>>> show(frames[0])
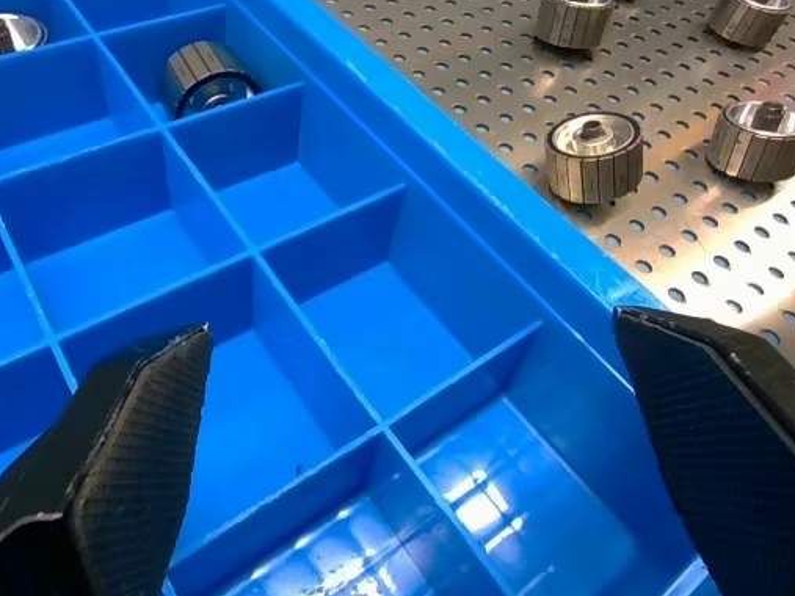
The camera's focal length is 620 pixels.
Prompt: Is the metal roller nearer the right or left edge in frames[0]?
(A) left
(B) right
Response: B

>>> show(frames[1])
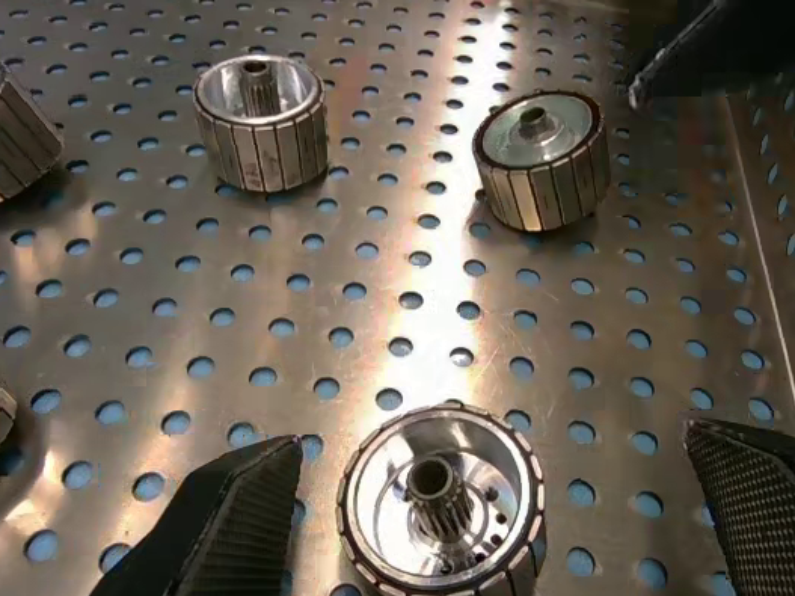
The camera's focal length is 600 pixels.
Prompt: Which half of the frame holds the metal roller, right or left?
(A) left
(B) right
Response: A

